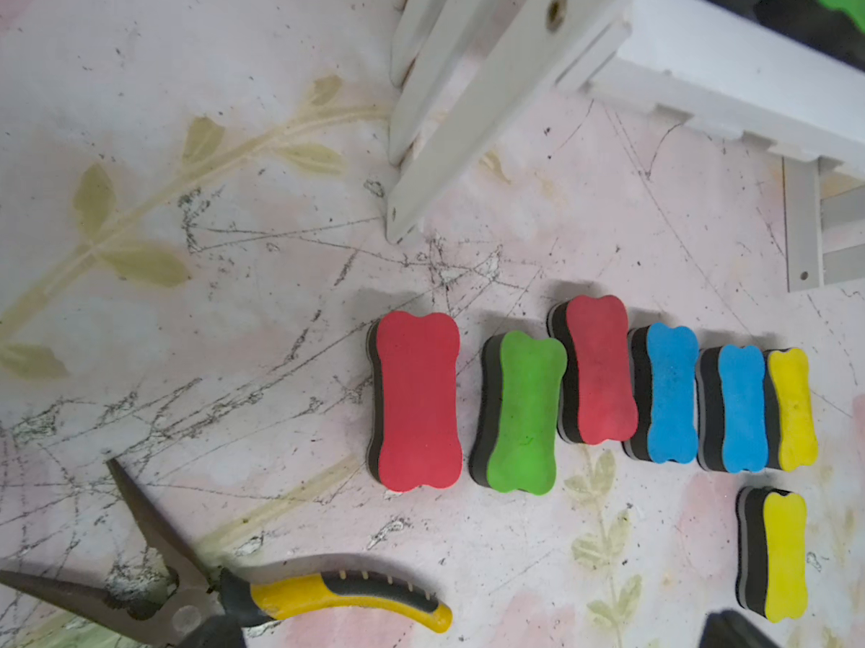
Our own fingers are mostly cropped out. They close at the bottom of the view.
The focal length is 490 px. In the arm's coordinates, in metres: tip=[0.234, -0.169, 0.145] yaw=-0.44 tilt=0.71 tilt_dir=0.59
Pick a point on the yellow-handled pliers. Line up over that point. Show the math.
Yellow-handled pliers: pixel (157, 625)
Going straight down, the gripper lands at: (353, 525)
Offset right in the image ≈ -0.070 m
Offset up in the image ≈ -0.026 m
Image right, in the arm's axes = (cos(yaw), sin(yaw)) = (cos(-0.44), sin(-0.44)) = (0.905, -0.426)
Image up, in the arm's axes = (-sin(yaw), cos(yaw)) = (0.426, 0.905)
Move = offset right × image right + offset up × image up = -0.070 × (0.905, -0.426) + (-0.026) × (0.426, 0.905) = (-0.074, 0.006) m
New position = tip + move = (0.234, -0.169) + (-0.074, 0.006) = (0.160, -0.163) m
Distance to move = √((-0.074)² + 0.006²) = 0.074 m
Already lined up (within 0.02 m)? 0.074 ≥ 0.02, so no
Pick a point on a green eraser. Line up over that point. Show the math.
Green eraser: pixel (522, 364)
Going straight down, the gripper lands at: (353, 525)
Offset right in the image ≈ 0.074 m
Offset up in the image ≈ 0.068 m
Image right, in the arm's axes = (cos(yaw), sin(yaw)) = (cos(-0.44), sin(-0.44)) = (0.905, -0.426)
Image up, in the arm's axes = (-sin(yaw), cos(yaw)) = (0.426, 0.905)
Move = offset right × image right + offset up × image up = 0.074 × (0.905, -0.426) + 0.068 × (0.426, 0.905) = (0.096, 0.030) m
New position = tip + move = (0.234, -0.169) + (0.096, 0.030) = (0.330, -0.139) m
Distance to move = √(0.096² + 0.030²) = 0.101 m
Already lined up (within 0.02 m)? 0.101 ≥ 0.02, so no
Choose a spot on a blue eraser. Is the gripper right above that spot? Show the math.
Blue eraser: pixel (662, 346)
Going straight down, the gripper lands at: (353, 525)
Offset right in the image ≈ 0.162 m
Offset up in the image ≈ 0.082 m
Image right, in the arm's axes = (cos(yaw), sin(yaw)) = (cos(-0.44), sin(-0.44)) = (0.905, -0.426)
Image up, in the arm's axes = (-sin(yaw), cos(yaw)) = (0.426, 0.905)
Move = offset right × image right + offset up × image up = 0.162 × (0.905, -0.426) + 0.082 × (0.426, 0.905) = (0.182, 0.005) m
New position = tip + move = (0.234, -0.169) + (0.182, 0.005) = (0.416, -0.164) m
Distance to move = √(0.182² + 0.005²) = 0.182 m
Lined up (within 0.02 m)? 0.182 ≥ 0.02, so no
